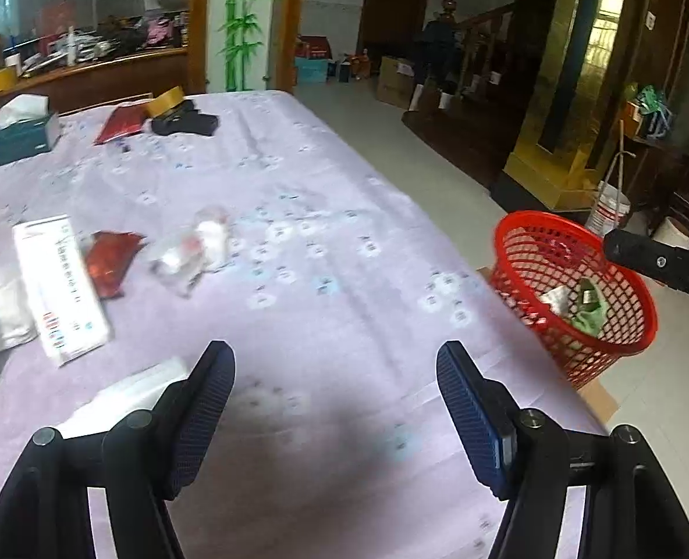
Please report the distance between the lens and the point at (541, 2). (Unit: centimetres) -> Looks like 294 centimetres.
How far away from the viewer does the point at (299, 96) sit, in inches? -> Somewhere near 128 inches.
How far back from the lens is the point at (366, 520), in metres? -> Roughly 0.16 metres.
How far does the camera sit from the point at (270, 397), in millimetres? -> The camera is 211 millimetres from the point at (270, 397).
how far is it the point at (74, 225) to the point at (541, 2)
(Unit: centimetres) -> They're about 511 centimetres apart.
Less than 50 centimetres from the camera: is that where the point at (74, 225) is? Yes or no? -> Yes.
